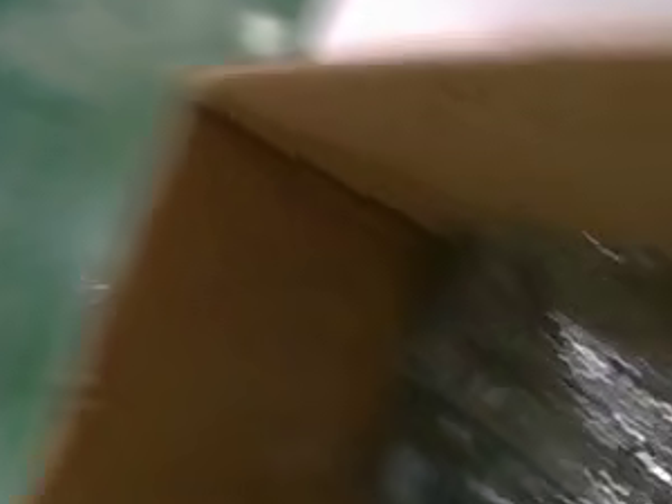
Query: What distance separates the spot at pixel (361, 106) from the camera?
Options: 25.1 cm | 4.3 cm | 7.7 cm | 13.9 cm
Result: 25.1 cm
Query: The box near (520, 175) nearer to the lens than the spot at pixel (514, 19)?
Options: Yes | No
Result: Yes
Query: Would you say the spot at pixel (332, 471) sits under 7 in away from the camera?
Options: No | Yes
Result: No
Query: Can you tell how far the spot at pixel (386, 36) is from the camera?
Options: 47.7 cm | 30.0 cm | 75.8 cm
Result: 47.7 cm
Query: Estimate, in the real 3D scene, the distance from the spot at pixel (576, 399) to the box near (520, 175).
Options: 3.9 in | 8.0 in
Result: 3.9 in
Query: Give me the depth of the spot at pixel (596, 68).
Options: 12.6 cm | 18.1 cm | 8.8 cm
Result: 18.1 cm
